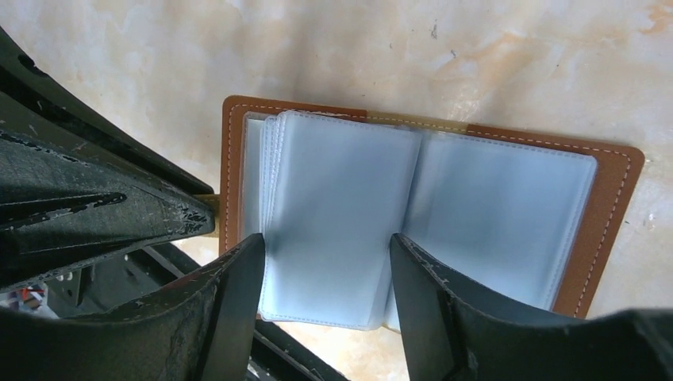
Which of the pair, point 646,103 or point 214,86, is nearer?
point 646,103

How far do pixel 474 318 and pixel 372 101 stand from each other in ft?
0.362

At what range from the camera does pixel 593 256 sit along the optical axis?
12.7cm

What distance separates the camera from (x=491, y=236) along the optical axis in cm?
13.6

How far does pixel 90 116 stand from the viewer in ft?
0.412

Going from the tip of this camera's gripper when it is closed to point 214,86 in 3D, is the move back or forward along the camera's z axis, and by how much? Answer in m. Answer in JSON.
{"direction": "forward", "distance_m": 0.037}

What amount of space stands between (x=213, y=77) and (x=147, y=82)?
5.4 centimetres

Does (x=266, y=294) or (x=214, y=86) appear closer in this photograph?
(x=266, y=294)

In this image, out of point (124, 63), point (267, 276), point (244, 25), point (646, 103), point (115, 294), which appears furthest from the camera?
point (115, 294)

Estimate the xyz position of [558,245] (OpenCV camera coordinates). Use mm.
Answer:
(84, 20, 129)

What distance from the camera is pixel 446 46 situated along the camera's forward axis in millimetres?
135

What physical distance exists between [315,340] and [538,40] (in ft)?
0.591

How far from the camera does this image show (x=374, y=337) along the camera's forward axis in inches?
7.08

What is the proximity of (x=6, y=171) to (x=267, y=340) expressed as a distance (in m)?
0.166

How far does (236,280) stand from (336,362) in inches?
4.72

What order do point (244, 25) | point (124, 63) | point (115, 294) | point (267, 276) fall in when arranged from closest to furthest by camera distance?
1. point (267, 276)
2. point (244, 25)
3. point (124, 63)
4. point (115, 294)

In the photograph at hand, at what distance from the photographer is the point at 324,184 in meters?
0.140

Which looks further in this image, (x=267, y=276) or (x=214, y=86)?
(x=214, y=86)

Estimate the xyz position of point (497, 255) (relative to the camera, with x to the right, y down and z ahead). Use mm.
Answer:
(64, 25, 137)

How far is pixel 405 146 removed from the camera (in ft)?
0.444

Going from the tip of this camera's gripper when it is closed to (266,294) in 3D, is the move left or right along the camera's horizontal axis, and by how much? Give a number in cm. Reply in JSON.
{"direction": "left", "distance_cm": 2.7}

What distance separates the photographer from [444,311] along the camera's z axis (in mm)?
78

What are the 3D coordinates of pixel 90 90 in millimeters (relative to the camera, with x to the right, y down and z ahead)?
(-168, -70, 231)

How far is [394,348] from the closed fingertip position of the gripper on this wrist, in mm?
74

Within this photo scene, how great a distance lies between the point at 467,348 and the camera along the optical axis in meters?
0.065

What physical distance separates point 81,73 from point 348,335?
244 millimetres

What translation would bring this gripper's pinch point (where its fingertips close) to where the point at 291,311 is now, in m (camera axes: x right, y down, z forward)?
(-0.016, 0.033, 0.005)
